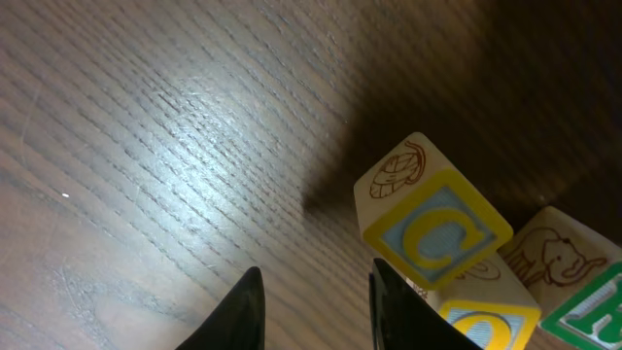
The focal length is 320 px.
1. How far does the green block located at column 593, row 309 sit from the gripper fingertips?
8.2 centimetres
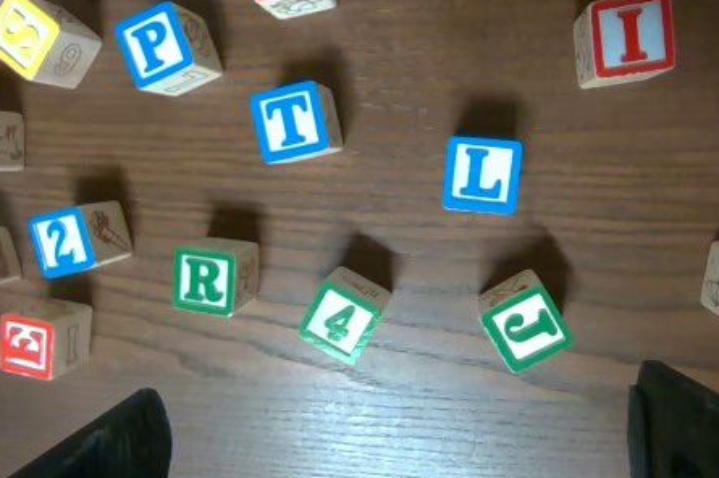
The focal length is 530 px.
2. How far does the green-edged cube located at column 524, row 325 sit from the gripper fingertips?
14.0 centimetres
